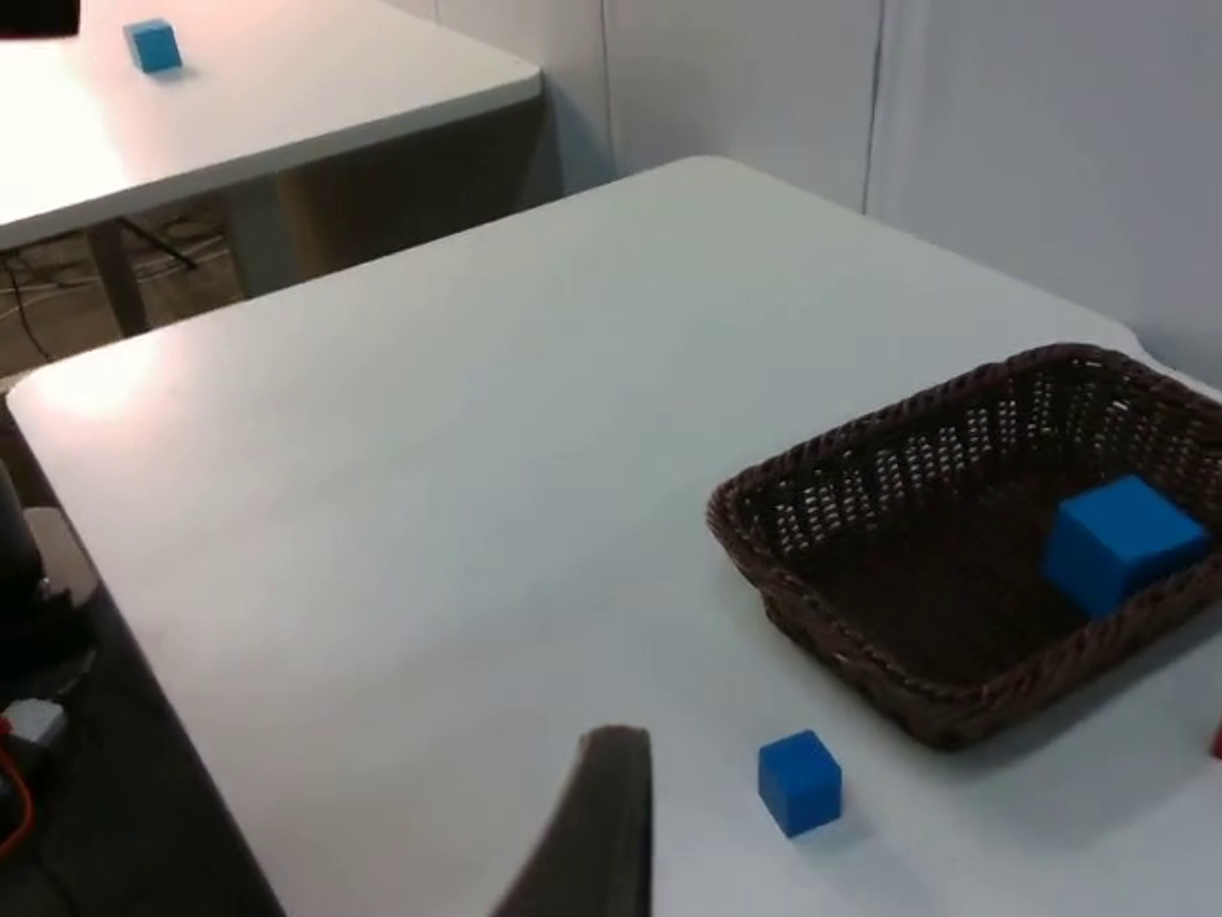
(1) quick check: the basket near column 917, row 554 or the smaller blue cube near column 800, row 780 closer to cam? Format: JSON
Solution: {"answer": "smaller blue cube"}
